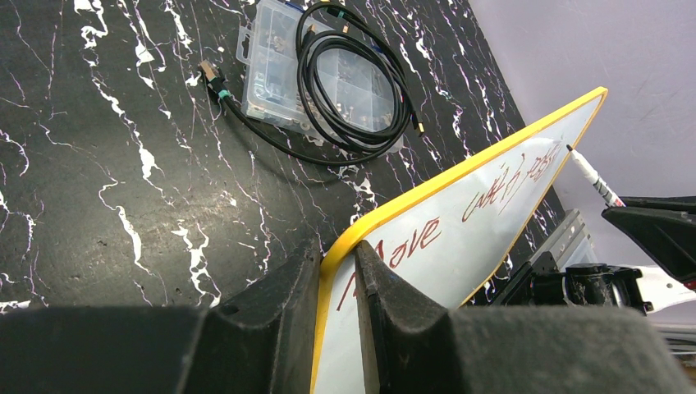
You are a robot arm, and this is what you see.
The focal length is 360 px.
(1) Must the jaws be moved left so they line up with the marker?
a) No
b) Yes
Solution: a)
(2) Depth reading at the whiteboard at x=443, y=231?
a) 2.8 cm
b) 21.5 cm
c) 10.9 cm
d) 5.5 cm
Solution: b)
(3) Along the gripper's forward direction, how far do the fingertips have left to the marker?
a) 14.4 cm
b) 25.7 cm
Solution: a)
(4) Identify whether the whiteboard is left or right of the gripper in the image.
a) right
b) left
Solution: a)
